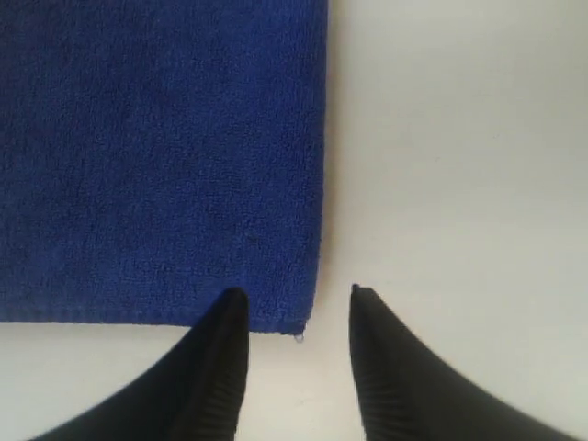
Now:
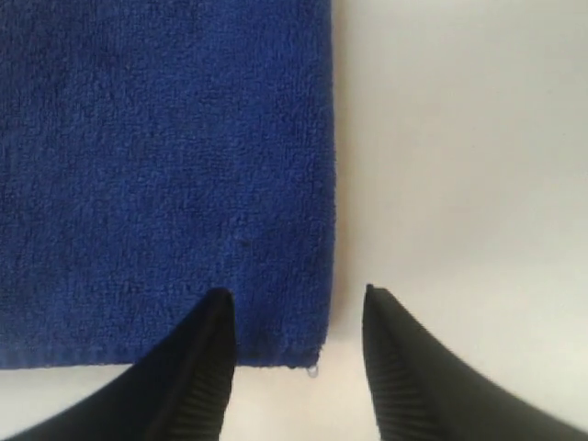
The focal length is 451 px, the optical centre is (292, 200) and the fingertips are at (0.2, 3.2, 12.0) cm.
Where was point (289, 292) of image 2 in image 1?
[283, 278]
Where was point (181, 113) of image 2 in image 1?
[211, 140]
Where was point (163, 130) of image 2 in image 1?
[197, 152]
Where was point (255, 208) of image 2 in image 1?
[262, 213]
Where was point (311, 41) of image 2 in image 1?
[309, 94]
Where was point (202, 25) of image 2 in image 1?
[231, 77]
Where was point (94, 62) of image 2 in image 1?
[150, 100]
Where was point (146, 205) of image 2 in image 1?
[181, 207]
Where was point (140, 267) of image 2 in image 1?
[173, 253]
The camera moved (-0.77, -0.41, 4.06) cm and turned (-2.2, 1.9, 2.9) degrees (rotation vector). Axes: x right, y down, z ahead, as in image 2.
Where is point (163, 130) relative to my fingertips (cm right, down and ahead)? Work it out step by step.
In image 1: (197, 152)
Lens distortion: small, but the parallax is too slight for a reliable depth
Depth ≈ 13.1 cm
Right of the camera = (x - centre x) * depth / focal length = (163 - 292) * 13.1 / 451 = -3.7 cm
Down from the camera = (y - centre y) * depth / focal length = (130 - 200) * 13.1 / 451 = -2.0 cm
From the fingertips = (right, down, depth) - fingertips = (-3.7, -2.0, 13.1) - (0.2, 3.2, 12.0) = (-3.9, -5.2, 1.1) cm
Is that point where the fingertips would close? no
